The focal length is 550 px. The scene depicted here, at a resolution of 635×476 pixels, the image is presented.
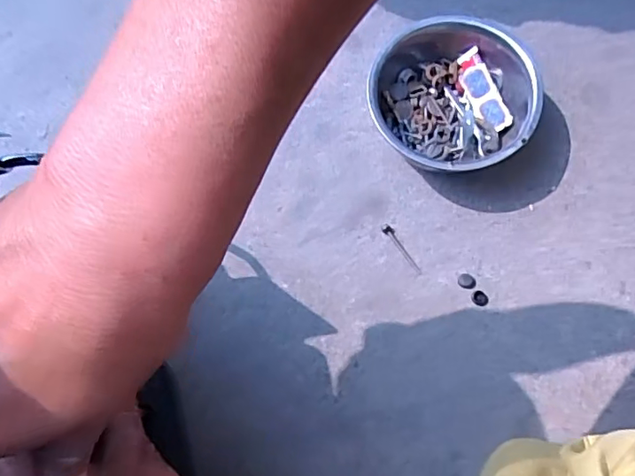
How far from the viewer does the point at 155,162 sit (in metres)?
0.139

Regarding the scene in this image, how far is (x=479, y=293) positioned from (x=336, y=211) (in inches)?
7.38

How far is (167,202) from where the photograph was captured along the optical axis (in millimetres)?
142

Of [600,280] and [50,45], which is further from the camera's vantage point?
[50,45]

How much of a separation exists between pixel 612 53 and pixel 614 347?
1.204 feet

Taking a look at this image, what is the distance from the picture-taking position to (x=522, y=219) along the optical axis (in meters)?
0.640

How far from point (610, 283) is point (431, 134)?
0.261 m

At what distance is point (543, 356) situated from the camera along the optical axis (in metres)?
0.598

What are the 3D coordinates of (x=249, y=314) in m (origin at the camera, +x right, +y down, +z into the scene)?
(-0.076, 0.085, 0.610)

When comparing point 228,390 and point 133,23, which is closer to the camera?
point 133,23

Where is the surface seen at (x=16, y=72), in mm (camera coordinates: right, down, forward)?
(-381, -210, 696)

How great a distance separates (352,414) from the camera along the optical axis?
587 mm

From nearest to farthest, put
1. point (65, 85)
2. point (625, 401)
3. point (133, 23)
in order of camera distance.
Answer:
point (133, 23)
point (625, 401)
point (65, 85)

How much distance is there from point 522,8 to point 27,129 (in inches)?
25.48

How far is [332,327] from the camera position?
0.613m

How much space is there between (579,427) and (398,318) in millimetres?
215

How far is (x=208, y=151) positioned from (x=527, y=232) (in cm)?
56.6

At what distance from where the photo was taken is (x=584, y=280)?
2.023ft

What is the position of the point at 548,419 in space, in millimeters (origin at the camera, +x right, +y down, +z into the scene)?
(242, 190, 576)

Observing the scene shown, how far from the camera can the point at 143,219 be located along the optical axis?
143mm

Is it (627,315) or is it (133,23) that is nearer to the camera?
(133,23)

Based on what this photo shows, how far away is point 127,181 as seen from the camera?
0.141m

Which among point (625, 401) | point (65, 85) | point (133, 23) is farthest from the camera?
point (65, 85)
